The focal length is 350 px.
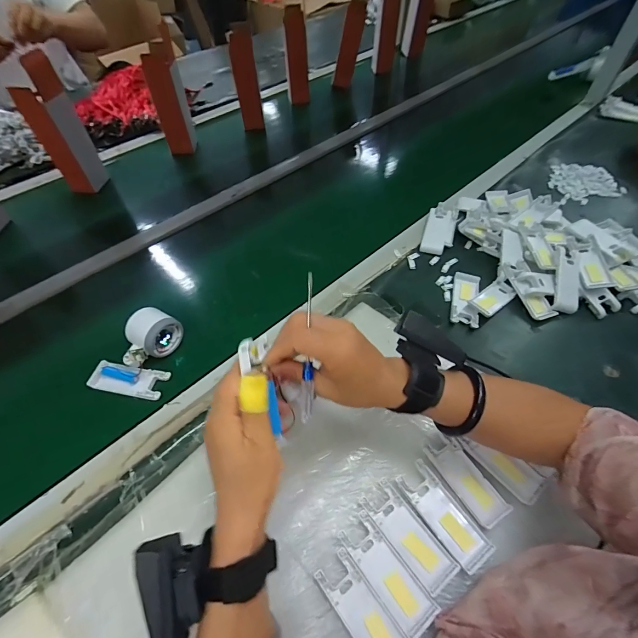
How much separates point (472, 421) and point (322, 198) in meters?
0.907

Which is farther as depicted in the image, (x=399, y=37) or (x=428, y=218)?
(x=399, y=37)

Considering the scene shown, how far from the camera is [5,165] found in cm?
79.2

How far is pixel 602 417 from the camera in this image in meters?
0.303

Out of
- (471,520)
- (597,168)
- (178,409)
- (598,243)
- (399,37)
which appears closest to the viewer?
(471,520)

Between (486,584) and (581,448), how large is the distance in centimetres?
14.5

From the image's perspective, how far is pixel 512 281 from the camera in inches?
21.87

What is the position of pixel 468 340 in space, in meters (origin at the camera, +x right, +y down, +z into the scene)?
(0.231, 0.033, 0.537)

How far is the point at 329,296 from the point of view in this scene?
557 mm

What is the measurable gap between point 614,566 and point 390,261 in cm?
46.4

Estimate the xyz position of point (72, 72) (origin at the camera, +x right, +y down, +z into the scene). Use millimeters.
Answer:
(-846, -846, 1194)

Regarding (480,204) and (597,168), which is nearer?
(480,204)

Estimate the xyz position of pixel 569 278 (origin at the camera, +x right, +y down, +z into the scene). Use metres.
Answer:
(0.385, -0.062, 0.536)

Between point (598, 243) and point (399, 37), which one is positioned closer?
point (598, 243)

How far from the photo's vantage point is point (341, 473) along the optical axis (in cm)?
40.0

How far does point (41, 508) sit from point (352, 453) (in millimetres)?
352

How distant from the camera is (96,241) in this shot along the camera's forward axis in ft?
2.501

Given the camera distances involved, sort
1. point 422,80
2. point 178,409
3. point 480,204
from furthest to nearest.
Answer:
1. point 422,80
2. point 480,204
3. point 178,409

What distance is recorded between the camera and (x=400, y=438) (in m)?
0.417

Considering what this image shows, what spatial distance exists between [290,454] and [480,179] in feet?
2.173

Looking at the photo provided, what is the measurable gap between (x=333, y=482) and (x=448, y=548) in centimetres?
13.1

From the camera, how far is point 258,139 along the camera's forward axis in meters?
0.916

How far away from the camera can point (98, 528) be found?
1.231 feet
